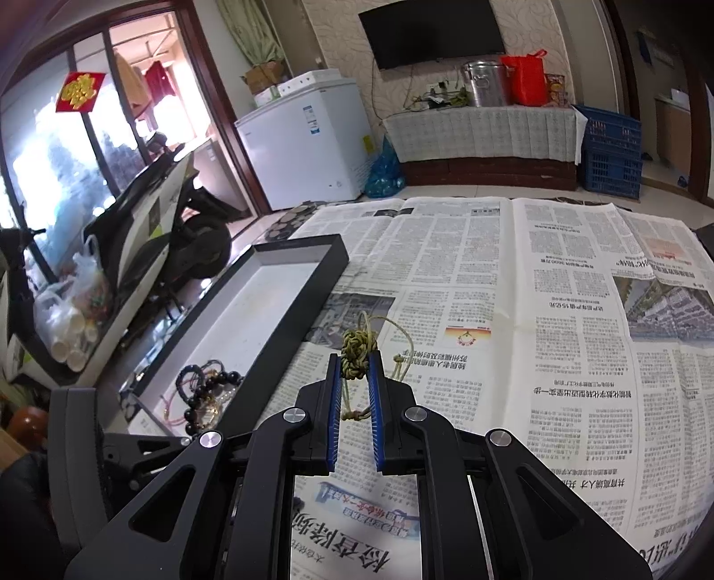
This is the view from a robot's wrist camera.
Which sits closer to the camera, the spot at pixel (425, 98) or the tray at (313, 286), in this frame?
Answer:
tray at (313, 286)
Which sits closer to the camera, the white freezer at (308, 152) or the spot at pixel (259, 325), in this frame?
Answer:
spot at pixel (259, 325)
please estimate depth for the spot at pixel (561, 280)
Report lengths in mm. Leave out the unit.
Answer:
225
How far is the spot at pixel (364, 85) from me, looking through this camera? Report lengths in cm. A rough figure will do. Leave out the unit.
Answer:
162
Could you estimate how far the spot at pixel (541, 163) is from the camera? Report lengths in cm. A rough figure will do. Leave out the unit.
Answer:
115
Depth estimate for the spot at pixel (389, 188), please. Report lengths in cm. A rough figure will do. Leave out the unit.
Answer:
166
